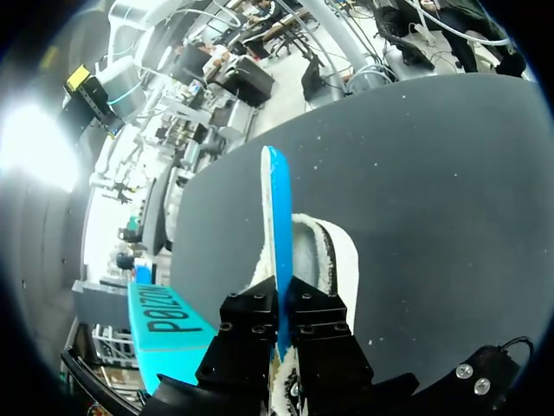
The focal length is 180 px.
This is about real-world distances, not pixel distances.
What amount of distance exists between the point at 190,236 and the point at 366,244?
0.43m

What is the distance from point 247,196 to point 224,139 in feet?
6.73

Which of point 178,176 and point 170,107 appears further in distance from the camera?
point 170,107

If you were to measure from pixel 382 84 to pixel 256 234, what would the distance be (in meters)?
1.02

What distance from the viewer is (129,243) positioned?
134.92 inches

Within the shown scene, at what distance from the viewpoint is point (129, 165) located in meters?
2.14

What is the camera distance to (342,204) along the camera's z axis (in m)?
0.18

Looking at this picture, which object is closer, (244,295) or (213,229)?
(244,295)

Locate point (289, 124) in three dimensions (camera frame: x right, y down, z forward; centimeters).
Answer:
(1.1, -14.3, 27.0)

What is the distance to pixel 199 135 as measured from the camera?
2022 millimetres

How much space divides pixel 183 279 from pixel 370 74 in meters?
1.16

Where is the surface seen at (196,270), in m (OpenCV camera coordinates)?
(-0.198, 0.131, 0.371)

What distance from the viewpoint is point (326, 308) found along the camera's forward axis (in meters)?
0.07

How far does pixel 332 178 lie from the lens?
7.61 inches

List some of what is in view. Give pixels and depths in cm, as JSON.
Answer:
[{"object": "blue insole", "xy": [275, 209], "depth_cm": 9.6}]

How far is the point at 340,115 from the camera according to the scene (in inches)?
8.05

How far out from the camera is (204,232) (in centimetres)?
37.7

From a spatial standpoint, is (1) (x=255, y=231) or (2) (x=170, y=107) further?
(2) (x=170, y=107)
